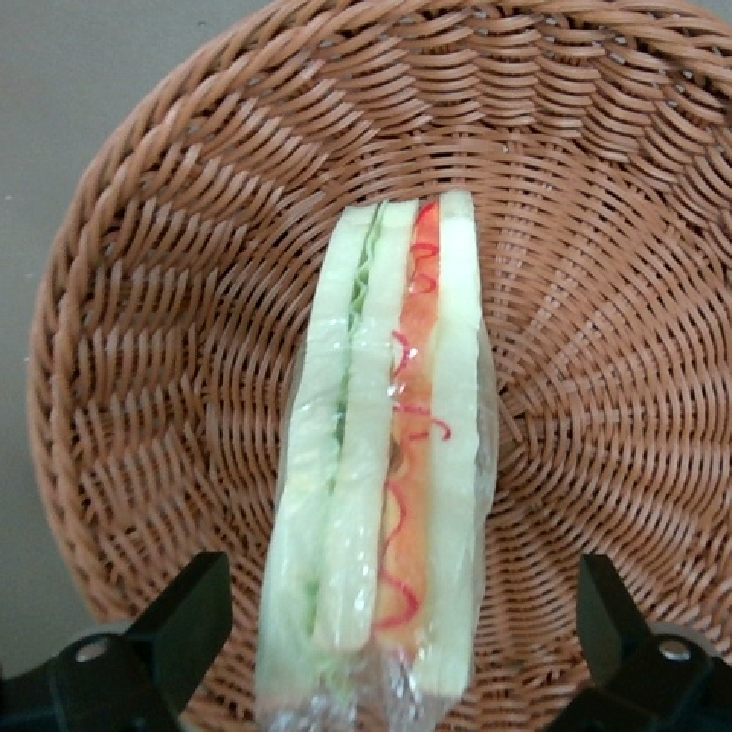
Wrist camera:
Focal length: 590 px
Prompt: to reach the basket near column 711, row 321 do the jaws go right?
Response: yep

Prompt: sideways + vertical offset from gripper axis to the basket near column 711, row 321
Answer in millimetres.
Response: 109 right, 62 up

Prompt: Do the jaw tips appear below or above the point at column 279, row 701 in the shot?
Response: above

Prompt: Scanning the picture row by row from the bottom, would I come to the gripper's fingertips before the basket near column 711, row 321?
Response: yep

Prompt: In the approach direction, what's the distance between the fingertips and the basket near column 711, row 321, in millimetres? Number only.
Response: 66

